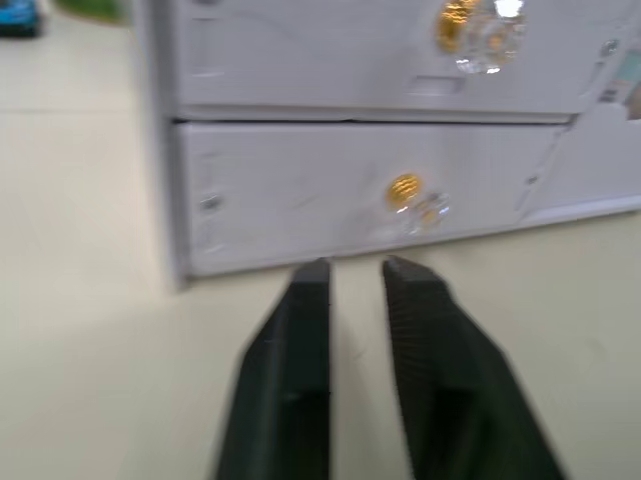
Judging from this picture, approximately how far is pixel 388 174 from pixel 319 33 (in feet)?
0.164

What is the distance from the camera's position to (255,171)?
0.109 metres

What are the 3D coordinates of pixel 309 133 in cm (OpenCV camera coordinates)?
(-0.3, -2.8, 10.7)

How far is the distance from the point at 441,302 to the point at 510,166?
0.092m

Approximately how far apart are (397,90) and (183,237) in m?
0.073

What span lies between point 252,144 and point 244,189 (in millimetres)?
14

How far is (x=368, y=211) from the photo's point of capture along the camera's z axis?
0.434 feet

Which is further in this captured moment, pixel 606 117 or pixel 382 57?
pixel 606 117

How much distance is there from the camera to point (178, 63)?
0.276ft

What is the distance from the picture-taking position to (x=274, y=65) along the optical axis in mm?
90

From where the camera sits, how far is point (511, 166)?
14.5 centimetres

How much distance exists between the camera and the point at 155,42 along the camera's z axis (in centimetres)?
8.2

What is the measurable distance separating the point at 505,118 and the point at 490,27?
0.036 metres

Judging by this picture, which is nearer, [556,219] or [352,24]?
[352,24]

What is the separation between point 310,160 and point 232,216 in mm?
28

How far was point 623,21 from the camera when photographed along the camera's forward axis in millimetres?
118

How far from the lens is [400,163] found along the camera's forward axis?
124 millimetres

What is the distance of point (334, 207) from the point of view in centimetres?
12.6

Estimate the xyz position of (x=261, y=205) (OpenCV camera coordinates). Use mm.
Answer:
(-17, -10, 117)

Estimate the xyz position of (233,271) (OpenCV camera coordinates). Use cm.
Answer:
(-3.1, 1.2, 14.3)

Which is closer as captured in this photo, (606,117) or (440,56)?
(440,56)
